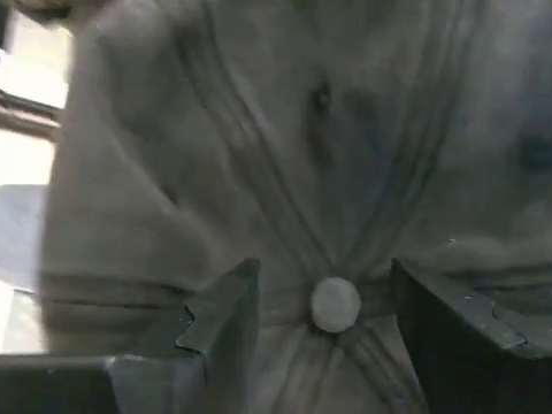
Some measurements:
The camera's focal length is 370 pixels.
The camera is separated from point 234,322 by 0.075 m.
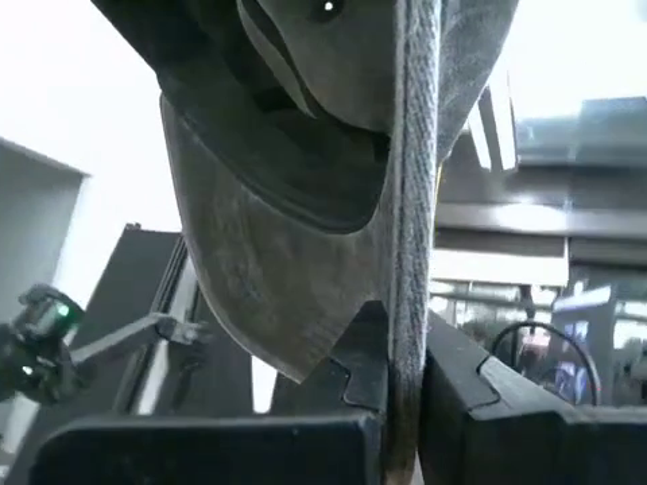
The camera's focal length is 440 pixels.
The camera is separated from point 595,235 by 3.070 m.
